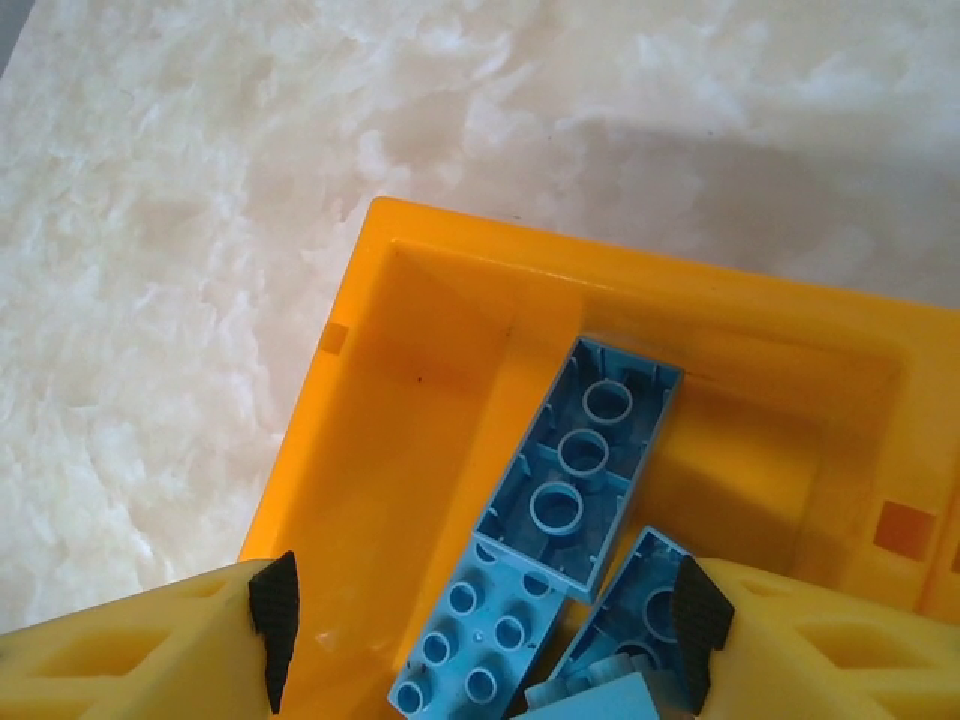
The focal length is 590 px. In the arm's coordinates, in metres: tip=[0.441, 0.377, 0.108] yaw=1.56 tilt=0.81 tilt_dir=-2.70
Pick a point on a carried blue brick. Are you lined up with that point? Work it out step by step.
Carried blue brick: pixel (632, 623)
Where the gripper would land if lowered straight down: (579, 566)
Offset right in the picture ≈ 0.010 m
Offset up in the picture ≈ -0.014 m
Picture right, in the arm's axes = (cos(yaw), sin(yaw)) = (cos(1.56), sin(1.56)) = (0.011, 1.000)
Picture up, in the arm's axes = (-sin(yaw), cos(yaw)) = (-1.000, 0.011)
Move = offset right × picture right + offset up × picture up = 0.010 × (0.011, 1.000) + (-0.014) × (-1.000, 0.011) = (0.014, 0.010) m
Goal = tip + move = (0.441, 0.377) + (0.014, 0.010) = (0.455, 0.387) m
Length of the move = √(0.014² + 0.010²) = 0.017 m
Lined up (within 0.02 m)? 0.017 < 0.02, so yes
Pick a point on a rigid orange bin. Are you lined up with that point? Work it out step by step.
Rigid orange bin: pixel (804, 464)
Where the gripper would land if lowered straight down: (579, 566)
Offset right in the picture ≈ 0.055 m
Offset up in the picture ≈ 0.026 m
Picture right, in the arm's axes = (cos(yaw), sin(yaw)) = (cos(1.56), sin(1.56)) = (0.011, 1.000)
Picture up, in the arm's axes = (-sin(yaw), cos(yaw)) = (-1.000, 0.011)
Move = offset right × picture right + offset up × picture up = 0.055 × (0.011, 1.000) + 0.026 × (-1.000, 0.011) = (-0.025, 0.055) m
Goal = tip + move = (0.441, 0.377) + (-0.025, 0.055) = (0.416, 0.432) m
Length of the move = √((-0.025)² + 0.055²) = 0.060 m
Lined up (within 0.02 m)? 0.060 ≥ 0.02, so no
